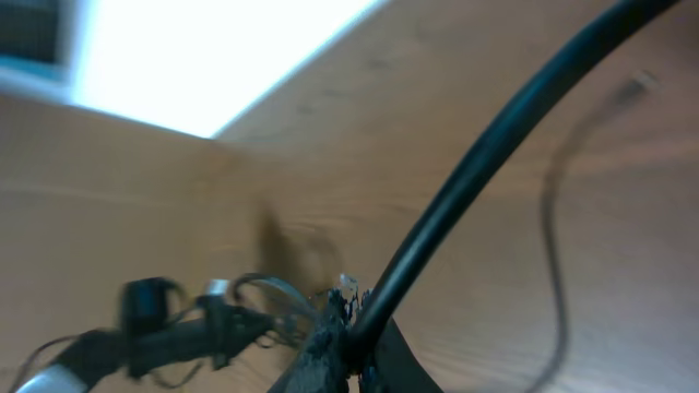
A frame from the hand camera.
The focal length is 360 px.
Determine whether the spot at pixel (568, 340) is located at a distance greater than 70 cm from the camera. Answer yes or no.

no

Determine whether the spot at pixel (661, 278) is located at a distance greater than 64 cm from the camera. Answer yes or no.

no

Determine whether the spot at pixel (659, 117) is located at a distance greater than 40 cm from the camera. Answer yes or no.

no

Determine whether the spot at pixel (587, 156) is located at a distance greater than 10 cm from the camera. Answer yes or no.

yes

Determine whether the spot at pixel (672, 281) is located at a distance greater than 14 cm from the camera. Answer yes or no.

yes

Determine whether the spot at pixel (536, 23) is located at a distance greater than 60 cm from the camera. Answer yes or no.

no

